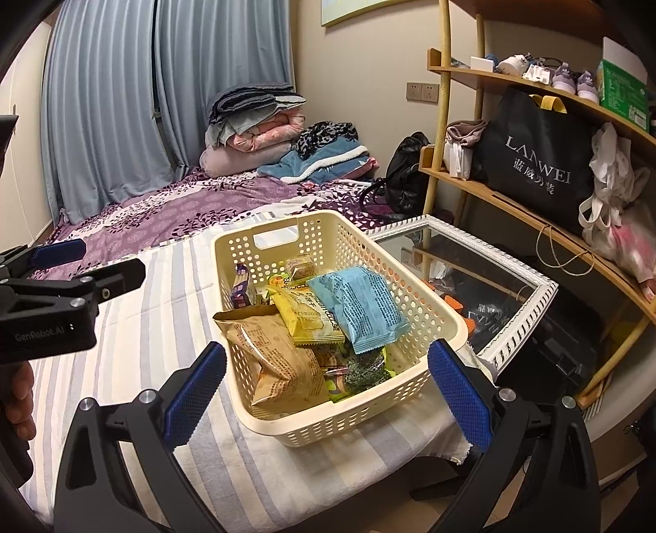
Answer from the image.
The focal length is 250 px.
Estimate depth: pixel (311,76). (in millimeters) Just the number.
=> 1341
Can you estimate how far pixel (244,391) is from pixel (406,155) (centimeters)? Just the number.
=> 89.5
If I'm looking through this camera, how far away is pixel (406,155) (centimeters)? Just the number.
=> 81.8
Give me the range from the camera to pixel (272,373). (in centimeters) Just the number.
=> 16.4
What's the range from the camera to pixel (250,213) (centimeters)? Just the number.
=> 89.3
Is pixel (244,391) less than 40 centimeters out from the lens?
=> Yes
